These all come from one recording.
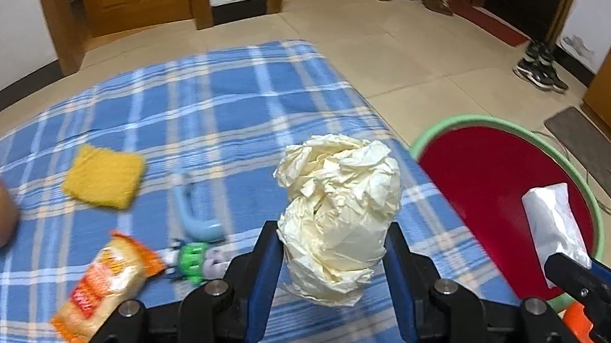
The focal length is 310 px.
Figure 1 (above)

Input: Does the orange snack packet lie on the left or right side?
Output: Left
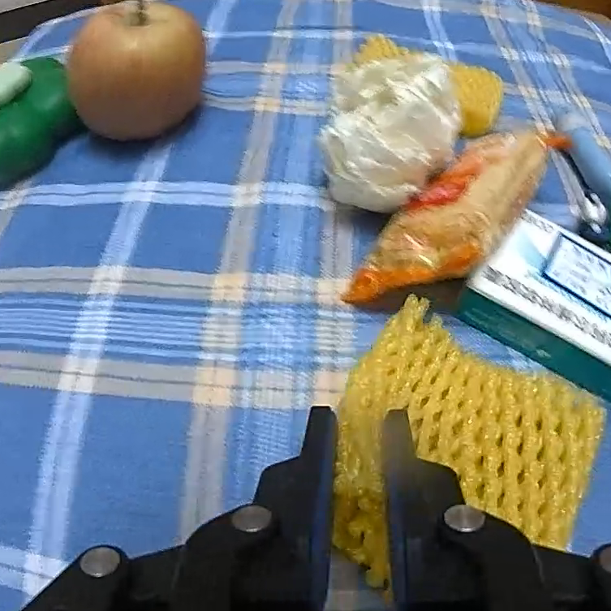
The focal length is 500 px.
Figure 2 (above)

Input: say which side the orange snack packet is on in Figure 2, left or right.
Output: Right
